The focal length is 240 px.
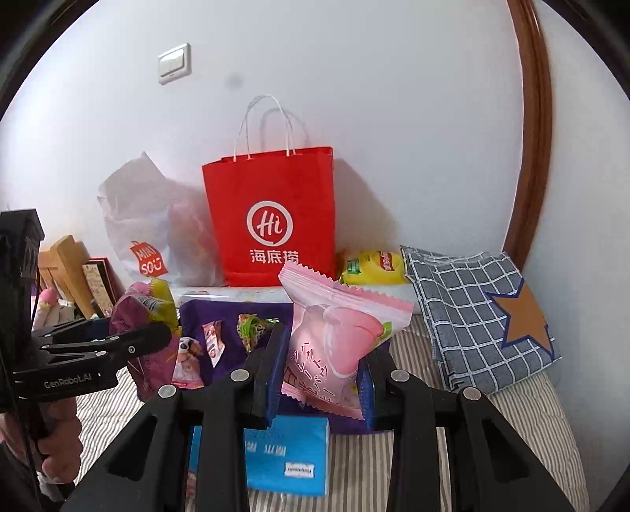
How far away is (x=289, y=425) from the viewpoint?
0.665ft

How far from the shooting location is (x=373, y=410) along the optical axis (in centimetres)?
6.5

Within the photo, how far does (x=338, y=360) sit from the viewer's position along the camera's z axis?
95mm

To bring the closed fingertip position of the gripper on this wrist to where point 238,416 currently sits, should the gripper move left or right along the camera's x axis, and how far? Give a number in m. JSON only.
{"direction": "left", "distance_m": 0.026}

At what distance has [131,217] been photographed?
34.9 centimetres

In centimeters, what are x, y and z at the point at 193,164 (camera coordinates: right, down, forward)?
(-28.0, -22.9, 45.0)

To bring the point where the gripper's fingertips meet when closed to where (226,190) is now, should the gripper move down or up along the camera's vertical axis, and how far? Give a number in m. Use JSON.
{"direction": "up", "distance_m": 0.171}

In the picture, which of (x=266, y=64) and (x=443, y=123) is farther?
(x=443, y=123)

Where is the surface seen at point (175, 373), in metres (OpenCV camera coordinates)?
(-0.200, 0.145, 0.269)

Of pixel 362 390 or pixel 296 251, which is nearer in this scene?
pixel 362 390

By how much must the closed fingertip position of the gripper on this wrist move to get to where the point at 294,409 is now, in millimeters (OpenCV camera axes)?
(-34, 142, 140)

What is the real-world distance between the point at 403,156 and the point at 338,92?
0.583 ft

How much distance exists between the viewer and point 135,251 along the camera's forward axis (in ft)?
1.34

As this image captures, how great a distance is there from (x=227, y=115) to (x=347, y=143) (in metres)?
0.25

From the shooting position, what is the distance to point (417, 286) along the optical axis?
0.39 m

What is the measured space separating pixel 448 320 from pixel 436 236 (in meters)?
0.25

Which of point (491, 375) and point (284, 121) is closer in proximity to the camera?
point (491, 375)

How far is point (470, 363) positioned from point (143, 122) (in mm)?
806

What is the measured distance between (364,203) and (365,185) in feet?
0.13

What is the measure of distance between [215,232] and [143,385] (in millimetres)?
343

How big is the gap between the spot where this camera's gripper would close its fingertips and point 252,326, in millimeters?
243

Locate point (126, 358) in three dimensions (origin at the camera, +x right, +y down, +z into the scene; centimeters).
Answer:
(-12.3, 5.7, 11.0)

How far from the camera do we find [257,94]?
368mm

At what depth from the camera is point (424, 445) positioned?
45 mm

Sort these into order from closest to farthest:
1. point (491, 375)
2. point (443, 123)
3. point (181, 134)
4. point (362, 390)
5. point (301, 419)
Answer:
1. point (362, 390)
2. point (301, 419)
3. point (491, 375)
4. point (443, 123)
5. point (181, 134)

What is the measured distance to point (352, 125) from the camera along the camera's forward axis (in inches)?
15.79

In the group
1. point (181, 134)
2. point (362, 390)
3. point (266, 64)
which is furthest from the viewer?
point (181, 134)
